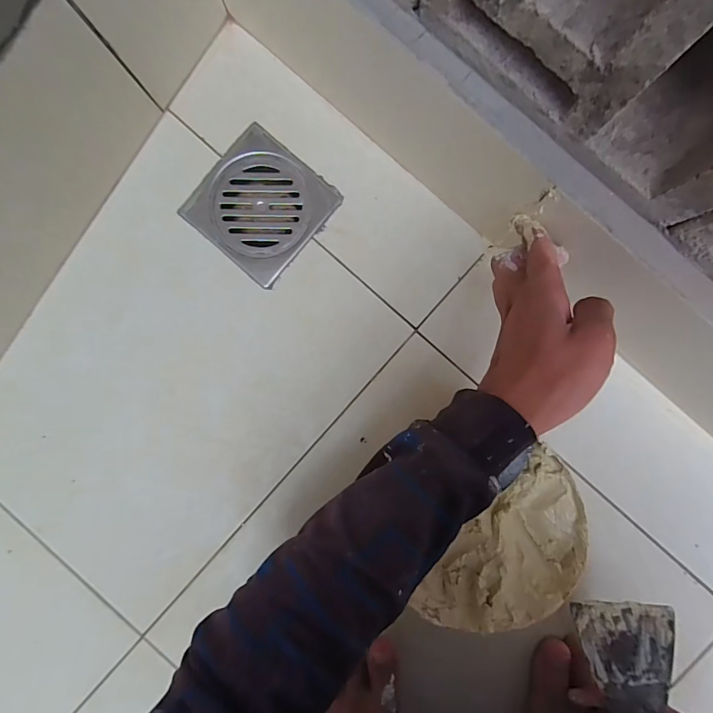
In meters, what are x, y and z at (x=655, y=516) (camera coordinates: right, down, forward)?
(0.283, 0.152, 0.382)

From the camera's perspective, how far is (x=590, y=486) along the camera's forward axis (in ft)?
1.265

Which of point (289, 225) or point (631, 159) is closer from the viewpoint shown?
point (631, 159)

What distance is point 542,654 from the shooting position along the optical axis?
1.254ft

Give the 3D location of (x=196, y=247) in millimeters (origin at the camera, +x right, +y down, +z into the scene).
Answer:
(-158, -108, 398)

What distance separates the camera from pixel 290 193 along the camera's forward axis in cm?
39.6

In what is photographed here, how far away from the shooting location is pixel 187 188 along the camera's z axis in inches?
15.56

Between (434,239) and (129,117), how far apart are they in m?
0.300

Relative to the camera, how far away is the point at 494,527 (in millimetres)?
370

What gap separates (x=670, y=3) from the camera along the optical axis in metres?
0.153

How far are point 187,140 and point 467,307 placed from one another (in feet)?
1.036

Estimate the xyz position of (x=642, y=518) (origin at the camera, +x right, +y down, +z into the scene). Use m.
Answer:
(0.271, 0.154, 0.382)

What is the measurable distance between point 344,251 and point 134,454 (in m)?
0.289

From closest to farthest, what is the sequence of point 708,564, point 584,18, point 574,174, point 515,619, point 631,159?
point 584,18, point 631,159, point 574,174, point 515,619, point 708,564

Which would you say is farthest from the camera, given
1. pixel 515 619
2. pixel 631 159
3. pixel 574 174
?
pixel 515 619

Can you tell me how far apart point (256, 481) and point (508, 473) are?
0.772 ft

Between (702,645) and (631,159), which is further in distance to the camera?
(702,645)

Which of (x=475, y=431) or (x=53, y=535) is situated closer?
(x=475, y=431)

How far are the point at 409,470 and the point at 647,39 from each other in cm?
22.8

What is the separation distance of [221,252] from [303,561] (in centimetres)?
29.1

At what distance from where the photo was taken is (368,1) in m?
0.251

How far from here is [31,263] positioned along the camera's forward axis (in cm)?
38.2

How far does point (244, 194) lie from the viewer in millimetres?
399
